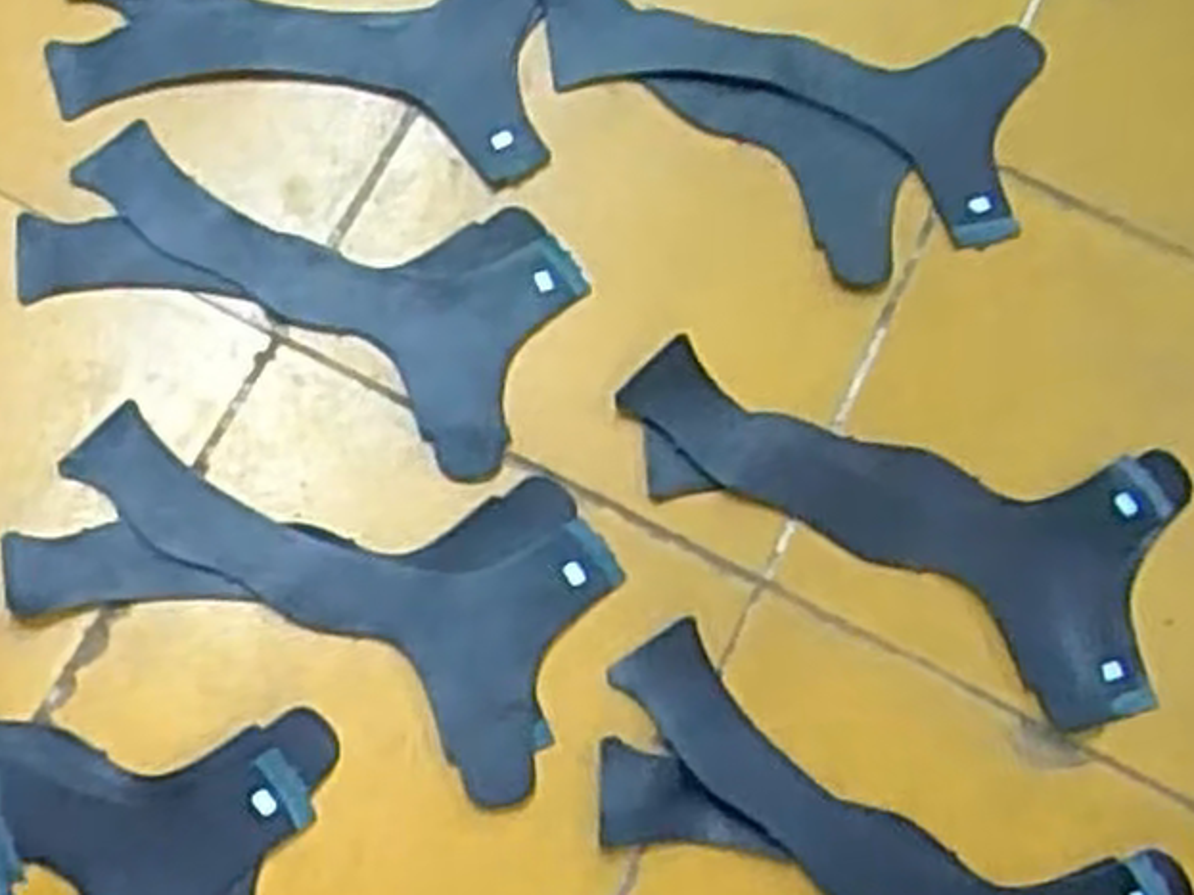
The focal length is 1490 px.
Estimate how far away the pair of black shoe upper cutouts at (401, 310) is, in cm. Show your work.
Edge pixels: (16, 223), (507, 425)
True size ≈ 20.3 cm
Size in the image = √((507 − 16)² + (425 − 223)²) = 531 px
Depth = focal length × true size ÷ size in the image = 1490 × 20.3 ÷ 531 = 57.0 cm
